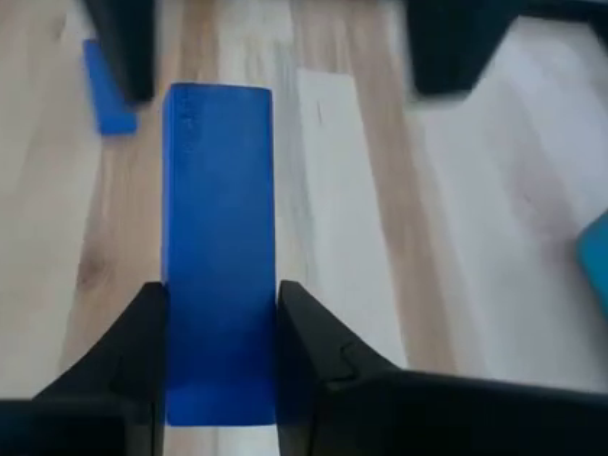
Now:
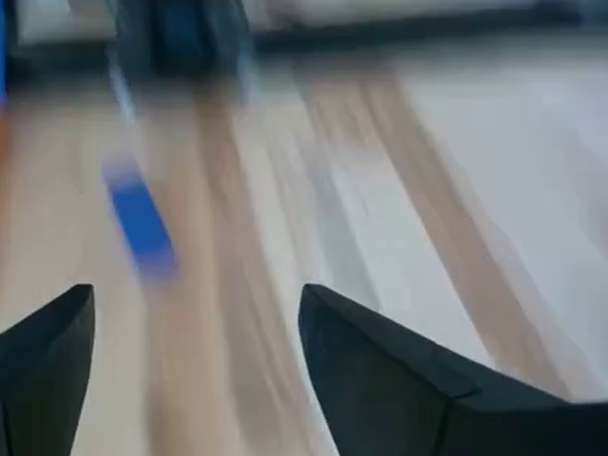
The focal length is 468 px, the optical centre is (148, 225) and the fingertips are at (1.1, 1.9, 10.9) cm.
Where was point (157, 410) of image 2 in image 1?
[92, 250]
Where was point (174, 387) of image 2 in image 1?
[112, 231]
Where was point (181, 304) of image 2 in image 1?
[134, 163]
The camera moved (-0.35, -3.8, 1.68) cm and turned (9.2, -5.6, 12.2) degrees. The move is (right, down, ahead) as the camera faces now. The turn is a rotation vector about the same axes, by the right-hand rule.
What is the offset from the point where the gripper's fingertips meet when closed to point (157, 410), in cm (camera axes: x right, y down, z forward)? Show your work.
Same point in image 1: (92, 250)
Lens distortion: small
With the camera's turn undone = (92, 250) rotated by (-9.2, 5.6, -12.2) degrees = (152, 332)
Shift in y = 332 - 410 = -78 px
Pixels from centre = 332 - 225 = 107 px
Depth = (focal length · move down - pixels from centre · move ahead) / shift = (468 · (-3.8) - 107 · 1.68) / (-78) = (-1778.4 - 179.76) / (-78) = -1958.16 / (-78) = 25.1 cm
Right of the camera = (x - centre x) · depth / focal length = (157 - 148) · 25.1 / 468 = 0.5 cm
Down from the camera = (y - centre y) · depth / focal length = (410 - 225) · 25.1 / 468 = 9.9 cm
From the fingertips = (right, down, depth) - fingertips = (0.5, 9.9, 25.1) - (1.1, 1.9, 10.9) = (-0.6, 8.0, 14.2) cm
Would closing now pinch that exact spot? no
